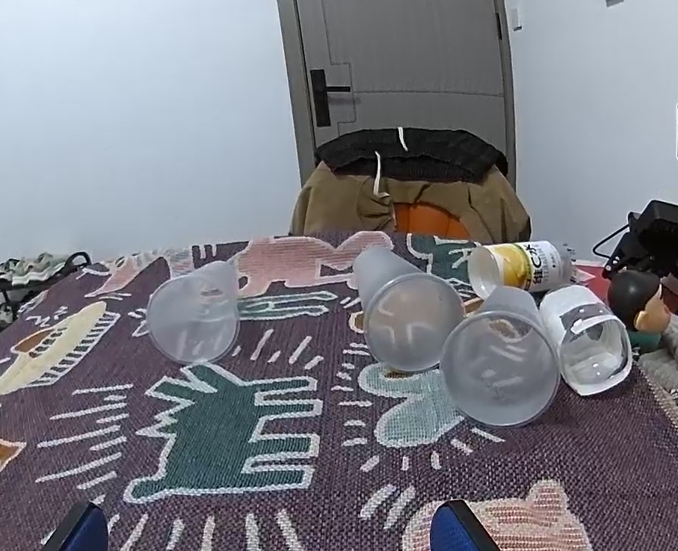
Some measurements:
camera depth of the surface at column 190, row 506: 10 in
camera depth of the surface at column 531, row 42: 57 in
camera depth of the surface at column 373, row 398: 14 in
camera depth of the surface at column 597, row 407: 13 in
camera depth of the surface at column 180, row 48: 67 in
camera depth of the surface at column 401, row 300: 15 in
